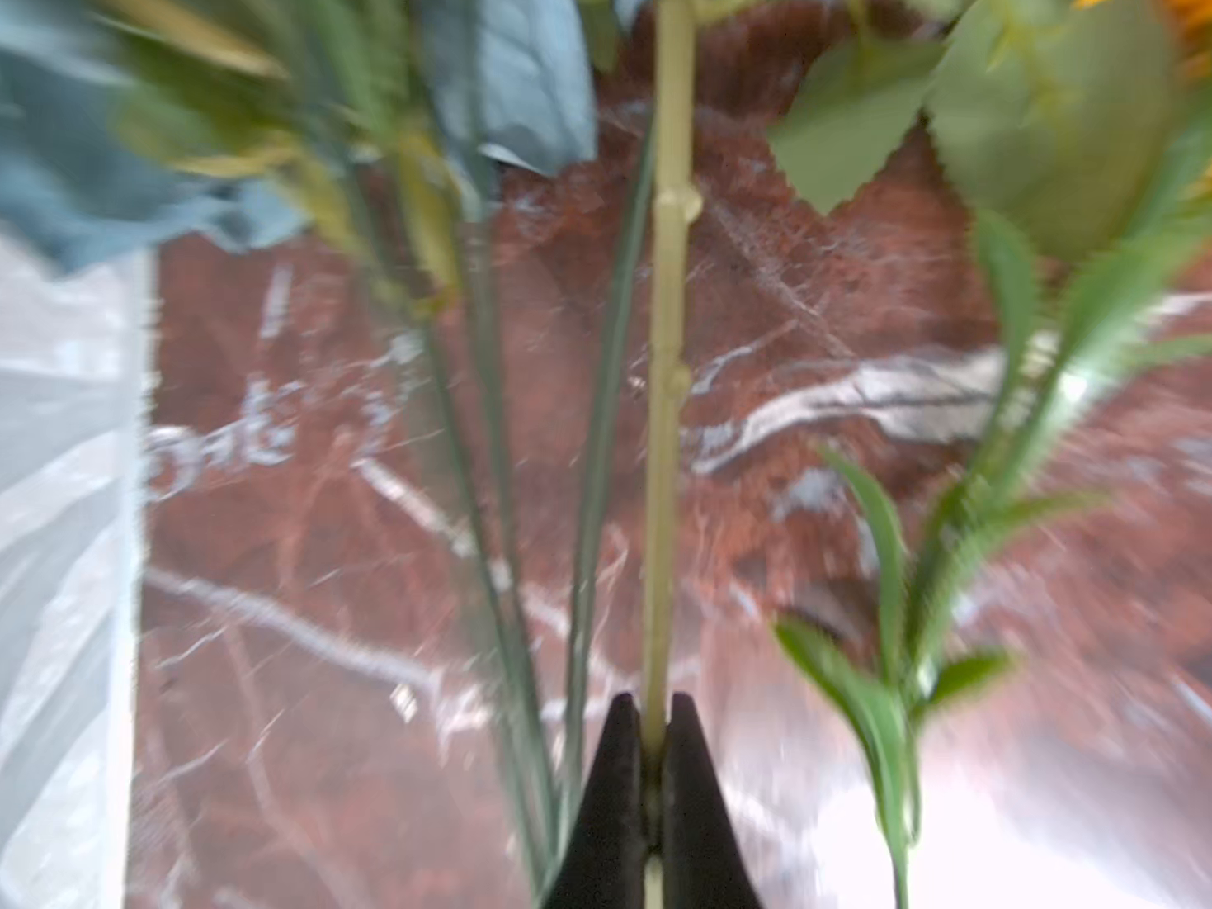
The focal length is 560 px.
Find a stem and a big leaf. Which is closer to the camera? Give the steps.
Stem: at (635, 215), depth ≈ 12.9 cm
Big leaf: at (850, 119), depth ≈ 9.4 cm
Depths: 9.4 < 12.9
Answer: big leaf
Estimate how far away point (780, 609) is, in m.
0.127
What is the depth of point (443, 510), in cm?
14.6
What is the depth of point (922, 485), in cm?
11.8
